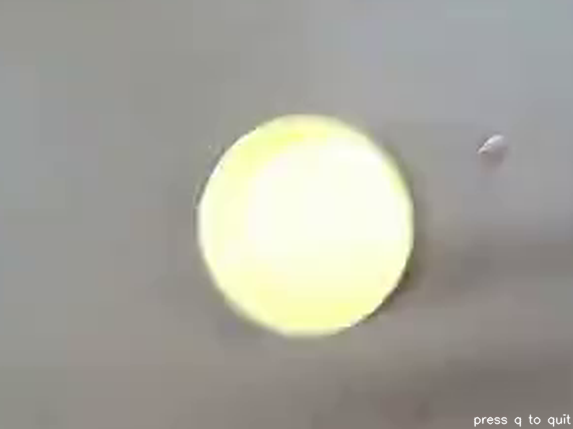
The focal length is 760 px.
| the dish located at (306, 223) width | 122 millimeters |
